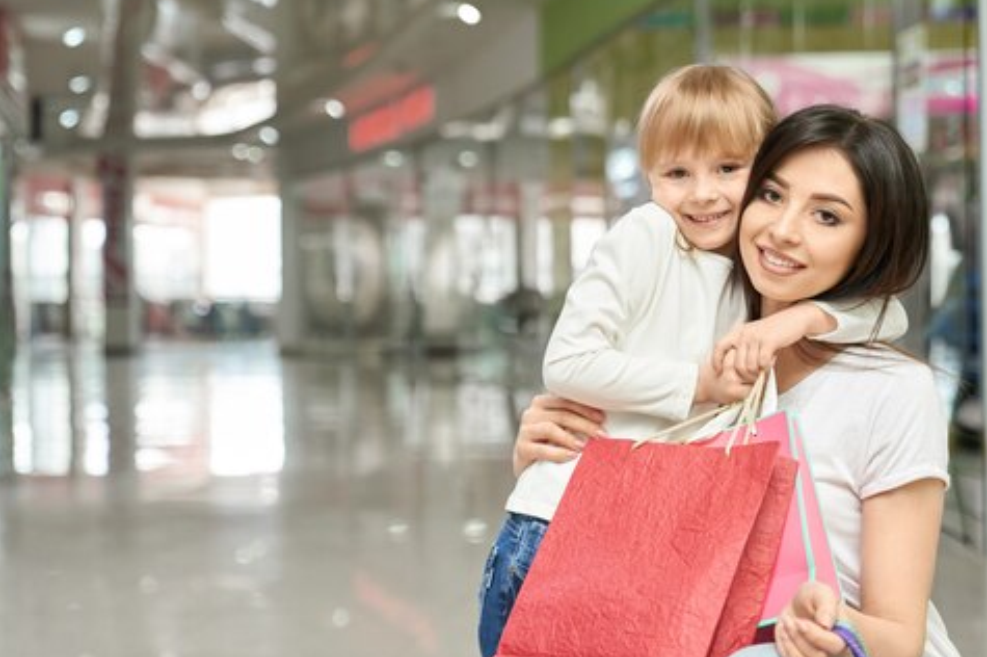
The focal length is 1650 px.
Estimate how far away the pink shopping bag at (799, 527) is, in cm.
152.7
